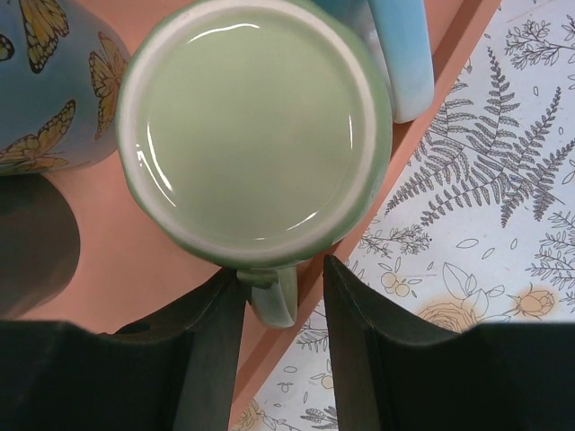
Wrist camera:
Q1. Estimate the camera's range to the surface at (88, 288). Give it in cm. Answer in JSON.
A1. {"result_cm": 21}

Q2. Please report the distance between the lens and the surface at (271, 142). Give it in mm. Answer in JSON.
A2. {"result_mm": 97}

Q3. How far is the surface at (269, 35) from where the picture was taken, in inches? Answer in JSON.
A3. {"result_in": 4}

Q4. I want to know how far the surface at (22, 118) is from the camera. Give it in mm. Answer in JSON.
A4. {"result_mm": 115}

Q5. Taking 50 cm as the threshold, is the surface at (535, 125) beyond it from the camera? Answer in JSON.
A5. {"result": false}

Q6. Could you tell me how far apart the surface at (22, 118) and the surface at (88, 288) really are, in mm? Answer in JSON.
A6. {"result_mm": 121}

